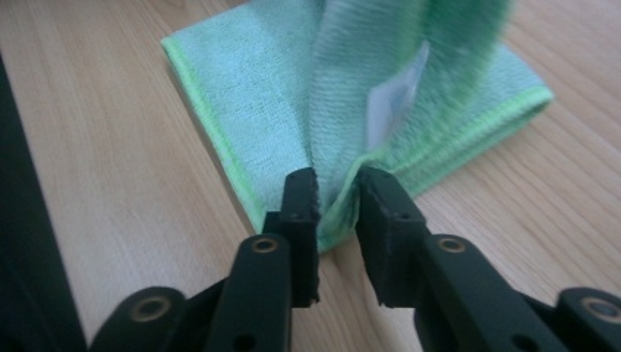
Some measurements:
(1) Tell me how far it is between pixel column 22, row 126 and pixel column 93, row 254. Answer in centimetres. Reply in plain English.
Solution: Pixel column 93, row 254 lies at a distance from pixel column 22, row 126 of about 8.3 centimetres.
(2) Tell me how far it is between pixel column 334, row 235 and pixel column 97, row 319. Answer in centimetres. Reply in plain English.
Solution: Pixel column 97, row 319 lies at a distance from pixel column 334, row 235 of about 9.4 centimetres.
(3) Tell me how far it is between pixel column 390, row 188 and pixel column 196, row 226. Answer in centimetres. Reply in plain English.
Solution: Pixel column 196, row 226 lies at a distance from pixel column 390, row 188 of about 8.2 centimetres.
(4) How far away from the viewer does pixel column 519, row 166 sit, in centimetres? Reply in plain English.
Solution: The z-distance from the camera to pixel column 519, row 166 is 12.8 centimetres.
(5) For pixel column 22, row 126 and pixel column 390, row 188, whose distance to the camera is larger? Reply in plain English.
Solution: Of pixel column 22, row 126 and pixel column 390, row 188, the camera is farther from pixel column 22, row 126.
